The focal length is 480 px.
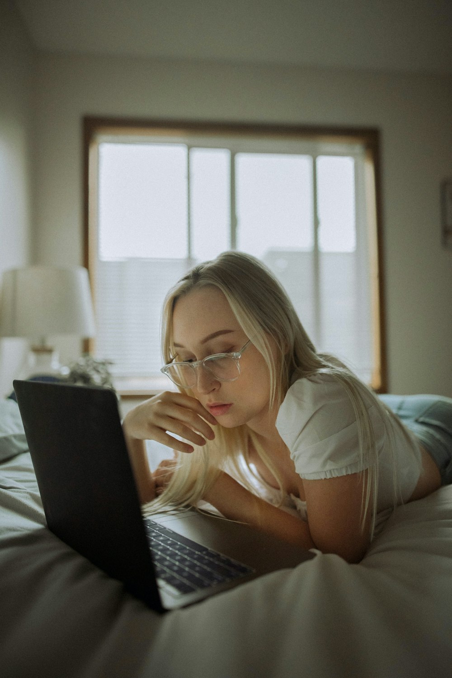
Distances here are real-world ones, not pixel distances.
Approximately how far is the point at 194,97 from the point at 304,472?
3.13 metres

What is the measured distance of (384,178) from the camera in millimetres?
3469

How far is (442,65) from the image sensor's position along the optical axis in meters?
3.42

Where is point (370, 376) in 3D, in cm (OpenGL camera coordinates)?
(104, -27, -344)

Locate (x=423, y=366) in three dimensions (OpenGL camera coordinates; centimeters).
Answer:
(143, -20, -346)

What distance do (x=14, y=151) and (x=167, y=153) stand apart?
1054 mm

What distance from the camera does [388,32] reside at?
3.04 metres

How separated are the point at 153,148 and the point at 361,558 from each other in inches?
124

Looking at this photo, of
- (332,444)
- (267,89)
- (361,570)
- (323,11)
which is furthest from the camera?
(267,89)

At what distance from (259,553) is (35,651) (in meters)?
0.31

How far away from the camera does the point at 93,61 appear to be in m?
3.20

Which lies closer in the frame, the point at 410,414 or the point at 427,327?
the point at 410,414

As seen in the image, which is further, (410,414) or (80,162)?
(80,162)

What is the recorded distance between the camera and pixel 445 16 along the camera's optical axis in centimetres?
289

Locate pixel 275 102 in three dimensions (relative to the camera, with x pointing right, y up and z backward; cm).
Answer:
(35, 165, -336)

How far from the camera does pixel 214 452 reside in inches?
43.6

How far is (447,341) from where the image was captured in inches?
137

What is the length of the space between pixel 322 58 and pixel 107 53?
1.46 meters

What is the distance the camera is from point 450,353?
349cm

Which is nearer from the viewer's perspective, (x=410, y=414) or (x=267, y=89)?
(x=410, y=414)

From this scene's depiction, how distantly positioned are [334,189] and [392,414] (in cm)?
277

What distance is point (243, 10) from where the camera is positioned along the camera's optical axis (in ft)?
9.14

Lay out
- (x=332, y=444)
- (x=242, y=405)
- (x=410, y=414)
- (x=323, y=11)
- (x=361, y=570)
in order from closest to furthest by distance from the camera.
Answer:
1. (x=361, y=570)
2. (x=332, y=444)
3. (x=242, y=405)
4. (x=410, y=414)
5. (x=323, y=11)
